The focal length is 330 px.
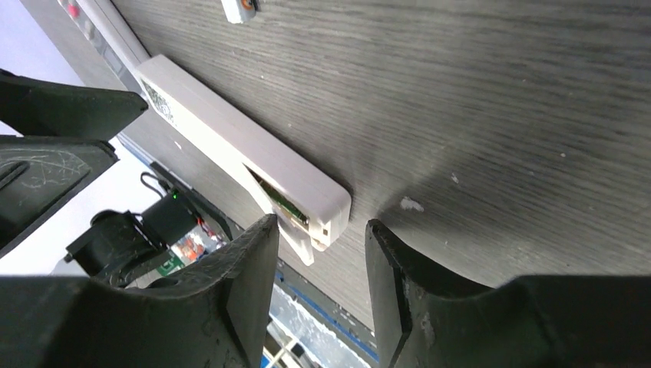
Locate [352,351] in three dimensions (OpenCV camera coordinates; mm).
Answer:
(28, 188, 373)

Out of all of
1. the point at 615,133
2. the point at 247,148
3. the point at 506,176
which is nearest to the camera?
the point at 615,133

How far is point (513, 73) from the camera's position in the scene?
6.9cm

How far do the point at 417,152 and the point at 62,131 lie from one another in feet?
0.769

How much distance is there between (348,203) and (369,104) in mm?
55

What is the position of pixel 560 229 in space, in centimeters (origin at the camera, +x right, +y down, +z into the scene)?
(6.1, 1.2, 8.6)

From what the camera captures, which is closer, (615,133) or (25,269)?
(615,133)

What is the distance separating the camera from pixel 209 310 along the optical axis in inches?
2.34

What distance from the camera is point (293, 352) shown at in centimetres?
82.5

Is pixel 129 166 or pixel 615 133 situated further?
pixel 129 166

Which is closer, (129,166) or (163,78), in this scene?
(163,78)

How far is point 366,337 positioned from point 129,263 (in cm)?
29.2

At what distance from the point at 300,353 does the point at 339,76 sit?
0.853 m

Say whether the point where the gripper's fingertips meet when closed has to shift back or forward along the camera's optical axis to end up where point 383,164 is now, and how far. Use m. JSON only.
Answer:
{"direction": "back", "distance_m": 0.029}

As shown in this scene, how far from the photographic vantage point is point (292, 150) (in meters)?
0.157

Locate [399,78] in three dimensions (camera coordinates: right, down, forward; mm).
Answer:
(20, -29, 91)

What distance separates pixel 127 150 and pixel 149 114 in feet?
1.387

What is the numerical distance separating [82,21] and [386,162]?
0.735 feet

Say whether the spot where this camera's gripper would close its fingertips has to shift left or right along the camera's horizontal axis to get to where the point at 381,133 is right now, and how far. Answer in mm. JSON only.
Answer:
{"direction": "right", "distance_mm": 21}

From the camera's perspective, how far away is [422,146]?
0.101 m

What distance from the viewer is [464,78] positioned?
77 millimetres

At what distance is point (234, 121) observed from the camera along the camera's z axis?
0.166 m

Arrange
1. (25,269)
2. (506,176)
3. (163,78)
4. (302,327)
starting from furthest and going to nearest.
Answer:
(25,269)
(302,327)
(163,78)
(506,176)

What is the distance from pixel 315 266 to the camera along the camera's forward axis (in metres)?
0.270

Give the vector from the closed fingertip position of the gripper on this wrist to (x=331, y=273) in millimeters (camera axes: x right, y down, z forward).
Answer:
(6, 50, 103)

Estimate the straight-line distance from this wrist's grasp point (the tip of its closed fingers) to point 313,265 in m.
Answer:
0.135

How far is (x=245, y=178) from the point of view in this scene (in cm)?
17.1
